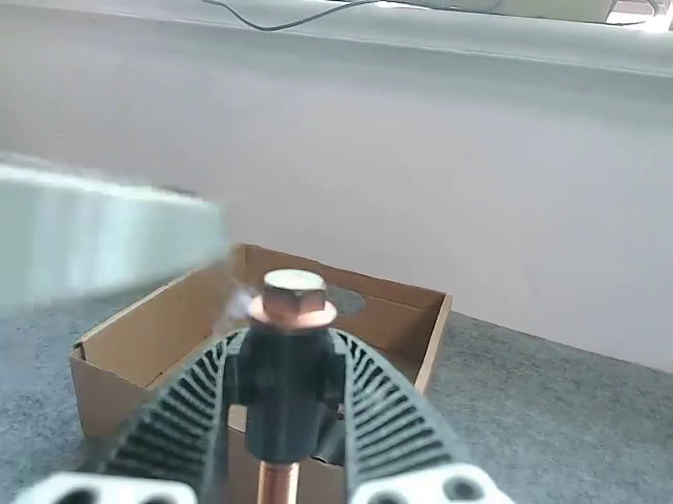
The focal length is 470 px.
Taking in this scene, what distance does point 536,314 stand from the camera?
0.459 metres

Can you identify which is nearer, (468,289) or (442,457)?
(442,457)

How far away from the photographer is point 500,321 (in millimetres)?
478

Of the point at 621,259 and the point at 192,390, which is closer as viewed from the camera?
the point at 192,390

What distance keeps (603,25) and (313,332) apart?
1.142 ft

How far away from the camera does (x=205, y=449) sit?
8.5cm

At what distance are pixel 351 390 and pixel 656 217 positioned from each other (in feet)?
1.276

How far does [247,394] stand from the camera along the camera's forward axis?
0.115 meters

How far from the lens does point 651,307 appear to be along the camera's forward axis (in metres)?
0.415

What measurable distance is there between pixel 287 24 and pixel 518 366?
0.373 meters

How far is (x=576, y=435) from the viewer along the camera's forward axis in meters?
0.340

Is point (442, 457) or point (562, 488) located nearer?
point (442, 457)

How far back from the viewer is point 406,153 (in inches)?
17.88

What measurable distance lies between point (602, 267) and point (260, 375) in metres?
0.394

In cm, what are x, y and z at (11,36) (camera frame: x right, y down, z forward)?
(-43.5, -28.2, 61.2)

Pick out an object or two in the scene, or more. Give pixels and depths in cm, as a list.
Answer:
- copper bolt [294,296]: 11.0 cm
- black sleeve [281,395]: 11.3 cm

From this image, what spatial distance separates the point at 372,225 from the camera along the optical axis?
1.625ft

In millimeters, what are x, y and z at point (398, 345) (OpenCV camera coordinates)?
(45, 80, 405)
